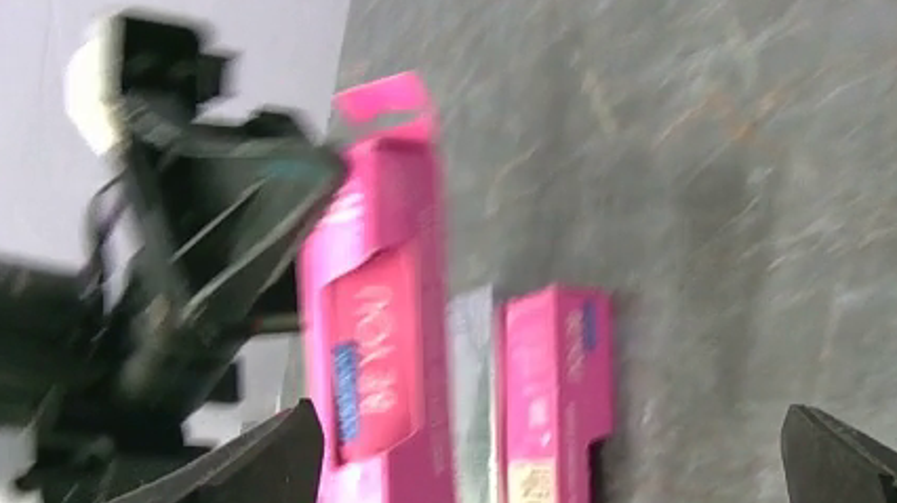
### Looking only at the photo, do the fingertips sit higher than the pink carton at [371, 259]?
no

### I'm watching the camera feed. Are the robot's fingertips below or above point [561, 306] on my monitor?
below

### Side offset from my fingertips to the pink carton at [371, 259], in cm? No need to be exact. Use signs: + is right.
-6

